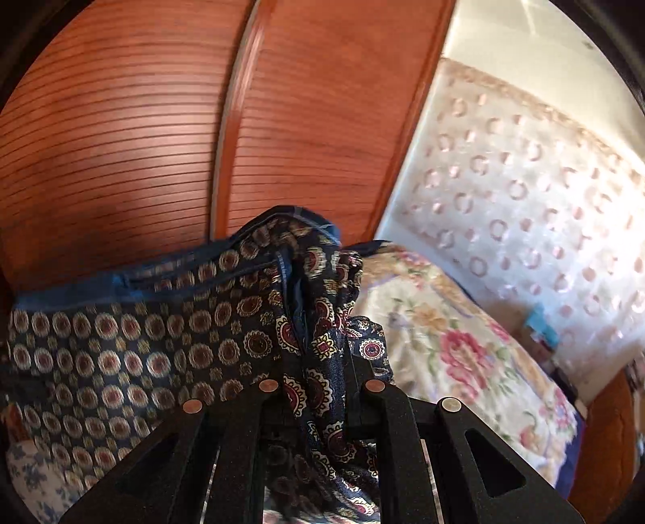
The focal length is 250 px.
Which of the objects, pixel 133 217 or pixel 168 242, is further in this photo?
pixel 168 242

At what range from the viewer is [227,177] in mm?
650

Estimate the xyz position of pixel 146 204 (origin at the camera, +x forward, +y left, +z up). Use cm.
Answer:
(56.1, 48.8, 19.8)

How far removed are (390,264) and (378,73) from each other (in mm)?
814

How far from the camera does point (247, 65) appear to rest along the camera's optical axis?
453 mm

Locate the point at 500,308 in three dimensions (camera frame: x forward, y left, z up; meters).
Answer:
(1.382, -1.207, -0.222)

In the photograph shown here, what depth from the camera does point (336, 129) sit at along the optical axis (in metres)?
0.788

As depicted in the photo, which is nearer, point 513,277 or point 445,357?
point 445,357

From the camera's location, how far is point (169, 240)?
0.684 m

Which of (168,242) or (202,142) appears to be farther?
(168,242)

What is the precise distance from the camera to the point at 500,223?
1.246 metres

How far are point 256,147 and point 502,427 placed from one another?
3.839 feet

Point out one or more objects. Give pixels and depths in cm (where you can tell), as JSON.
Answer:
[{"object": "pink floral quilt", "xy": [462, 350], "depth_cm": 79.9}, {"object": "garment", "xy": [120, 346]}, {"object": "slatted wooden wardrobe doors", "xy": [120, 141]}]

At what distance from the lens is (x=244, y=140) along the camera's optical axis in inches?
23.85

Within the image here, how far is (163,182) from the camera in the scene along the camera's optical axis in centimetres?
56.3

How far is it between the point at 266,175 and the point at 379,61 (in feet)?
2.029

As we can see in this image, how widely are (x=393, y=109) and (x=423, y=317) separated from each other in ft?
2.868

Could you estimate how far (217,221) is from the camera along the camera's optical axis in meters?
0.728
